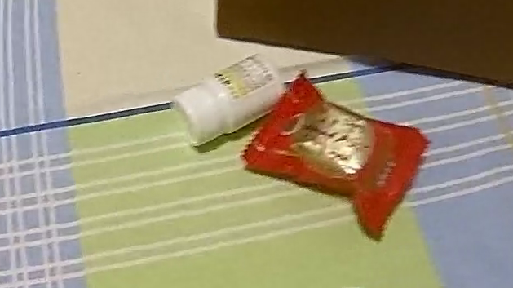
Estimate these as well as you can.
In the real world, how wide is the white pill bottle in cm?
2.6
Measure longest side of the white pill bottle. (Unit: cm)
4.8
